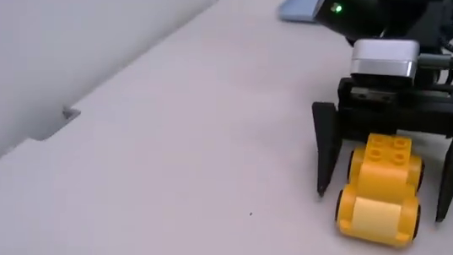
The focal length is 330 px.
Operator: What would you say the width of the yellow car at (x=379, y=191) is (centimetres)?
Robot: 5.3 cm.
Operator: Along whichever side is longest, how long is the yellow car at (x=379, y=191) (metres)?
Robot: 0.083 m.
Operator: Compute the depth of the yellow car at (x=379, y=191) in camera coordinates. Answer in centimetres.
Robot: 23.7 cm.
